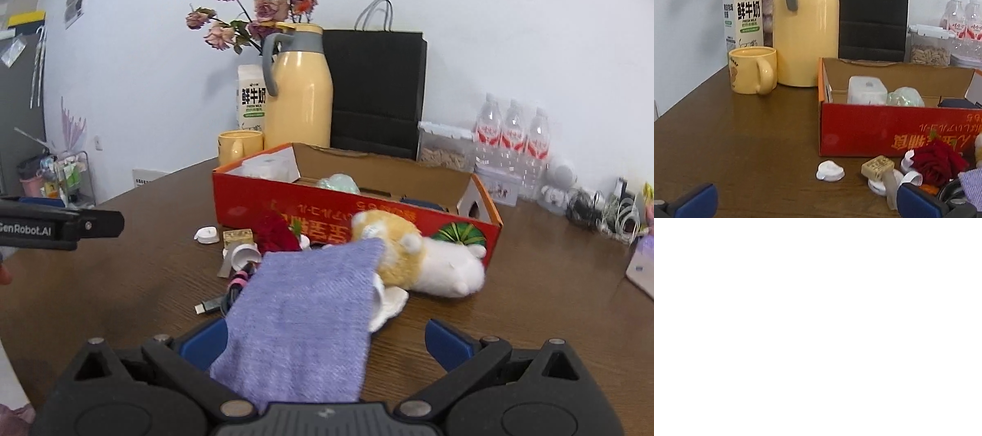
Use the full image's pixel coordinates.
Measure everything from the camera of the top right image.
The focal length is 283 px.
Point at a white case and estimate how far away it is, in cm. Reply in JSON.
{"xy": [866, 91], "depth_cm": 32.0}
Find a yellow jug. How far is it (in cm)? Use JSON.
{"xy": [806, 15], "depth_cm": 51.5}
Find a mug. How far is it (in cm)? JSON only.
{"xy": [753, 70], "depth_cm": 51.3}
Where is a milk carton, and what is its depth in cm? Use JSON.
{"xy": [743, 12], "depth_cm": 59.8}
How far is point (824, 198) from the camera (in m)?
0.274
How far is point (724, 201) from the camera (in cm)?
26.8
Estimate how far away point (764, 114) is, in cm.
45.7
